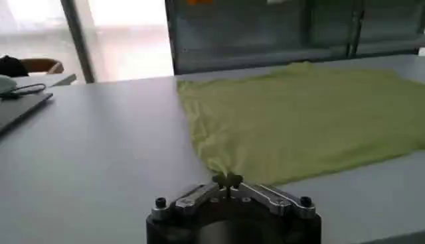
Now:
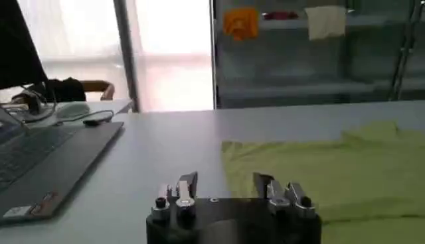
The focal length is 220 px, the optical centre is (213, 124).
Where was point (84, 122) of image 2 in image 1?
[0, 96]
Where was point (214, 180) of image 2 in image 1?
[141, 143]
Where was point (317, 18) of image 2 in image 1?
out of view
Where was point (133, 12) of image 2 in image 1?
out of view
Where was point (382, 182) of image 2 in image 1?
[318, 130]
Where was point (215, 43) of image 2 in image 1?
[171, 11]
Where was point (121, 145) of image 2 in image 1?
[43, 117]
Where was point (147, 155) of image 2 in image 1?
[71, 124]
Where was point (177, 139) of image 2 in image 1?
[112, 107]
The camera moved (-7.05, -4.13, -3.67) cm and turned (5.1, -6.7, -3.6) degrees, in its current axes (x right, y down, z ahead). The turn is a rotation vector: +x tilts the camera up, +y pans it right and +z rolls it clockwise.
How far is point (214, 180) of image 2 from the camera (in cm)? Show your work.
Match in image 1: (141, 143)
Lens distortion: small
Without the rotation = (141, 143) rotated by (-5.1, 6.7, 3.6) degrees = (166, 158)
Shift in x = 166 - 214 = -48 px
Pixels from centre = 166 - 213 = -47 px
Depth = (focal length * move right - pixels from centre * move ahead) / shift = (220 * (-7.05) - (-47) * (-3.67)) / (-48) = (-1551 - 172.49) / (-48) = -1723.49 / (-48) = 35.9 cm
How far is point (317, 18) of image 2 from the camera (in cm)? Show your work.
Match in image 1: out of view, so can't triangulate
Estimated depth ≈ 112.7 cm
